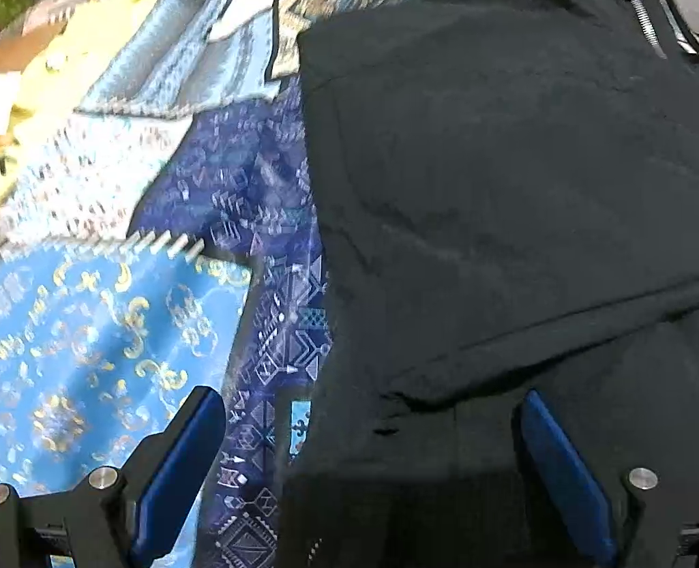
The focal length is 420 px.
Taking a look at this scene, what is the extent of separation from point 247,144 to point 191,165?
0.039 meters

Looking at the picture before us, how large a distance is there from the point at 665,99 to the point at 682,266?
5.43 inches

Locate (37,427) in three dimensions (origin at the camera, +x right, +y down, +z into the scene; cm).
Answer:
(-15.6, 7.1, 15.5)

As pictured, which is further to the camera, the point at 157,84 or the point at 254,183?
the point at 157,84

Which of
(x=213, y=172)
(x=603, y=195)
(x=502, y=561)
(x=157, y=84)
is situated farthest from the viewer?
(x=157, y=84)

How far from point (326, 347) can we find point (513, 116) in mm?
135

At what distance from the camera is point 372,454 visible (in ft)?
0.404

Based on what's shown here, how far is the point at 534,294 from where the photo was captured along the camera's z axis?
0.413 feet

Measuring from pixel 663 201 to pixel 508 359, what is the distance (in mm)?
113

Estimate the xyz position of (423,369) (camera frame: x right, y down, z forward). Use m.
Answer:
(0.023, 0.026, 0.126)

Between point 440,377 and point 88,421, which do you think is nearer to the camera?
point 440,377

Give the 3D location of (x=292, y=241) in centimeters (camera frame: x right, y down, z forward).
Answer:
(-3.0, -2.2, 21.7)

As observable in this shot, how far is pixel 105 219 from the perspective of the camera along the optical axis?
0.218 m

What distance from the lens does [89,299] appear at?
187 millimetres

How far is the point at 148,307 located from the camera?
197 millimetres

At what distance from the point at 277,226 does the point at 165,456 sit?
0.563ft

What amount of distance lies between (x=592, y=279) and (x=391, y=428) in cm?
8.3

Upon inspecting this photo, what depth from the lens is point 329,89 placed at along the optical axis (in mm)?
199

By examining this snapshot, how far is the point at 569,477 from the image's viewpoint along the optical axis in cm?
7.6

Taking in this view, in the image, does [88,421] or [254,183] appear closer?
[88,421]

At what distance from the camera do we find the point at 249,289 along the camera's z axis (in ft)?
0.722

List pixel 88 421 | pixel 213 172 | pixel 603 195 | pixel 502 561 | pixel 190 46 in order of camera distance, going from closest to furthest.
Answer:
pixel 502 561, pixel 603 195, pixel 88 421, pixel 213 172, pixel 190 46

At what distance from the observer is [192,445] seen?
0.297 ft
